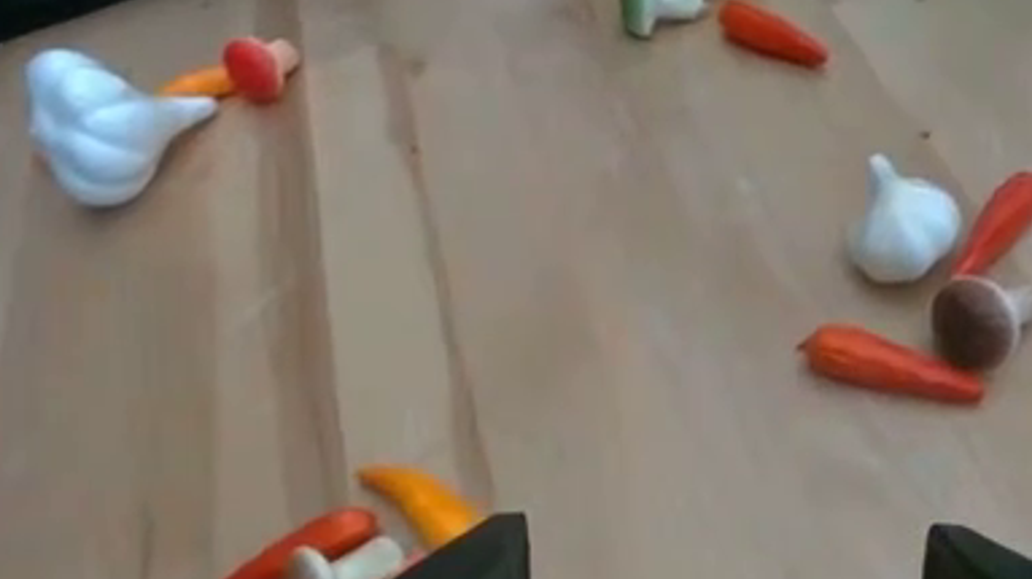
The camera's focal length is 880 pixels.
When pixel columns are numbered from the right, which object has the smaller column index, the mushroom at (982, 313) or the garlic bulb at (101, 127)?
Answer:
the mushroom
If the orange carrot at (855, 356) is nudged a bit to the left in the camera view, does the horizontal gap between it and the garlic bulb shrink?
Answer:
yes
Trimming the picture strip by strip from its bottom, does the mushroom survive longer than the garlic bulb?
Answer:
no
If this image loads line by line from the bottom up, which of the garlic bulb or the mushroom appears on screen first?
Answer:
the mushroom
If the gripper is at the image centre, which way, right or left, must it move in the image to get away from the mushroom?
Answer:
left
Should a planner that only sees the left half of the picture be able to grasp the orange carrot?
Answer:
no
